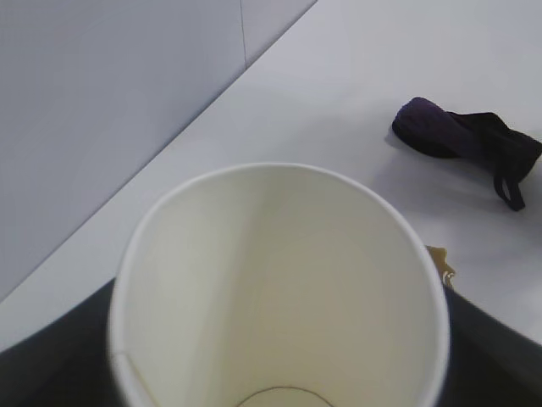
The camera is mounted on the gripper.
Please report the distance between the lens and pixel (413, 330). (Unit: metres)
0.103

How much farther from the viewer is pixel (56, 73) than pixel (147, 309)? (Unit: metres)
0.167

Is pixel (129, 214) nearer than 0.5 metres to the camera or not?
Yes.

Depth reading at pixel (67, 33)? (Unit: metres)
0.271

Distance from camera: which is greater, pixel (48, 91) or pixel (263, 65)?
pixel (263, 65)

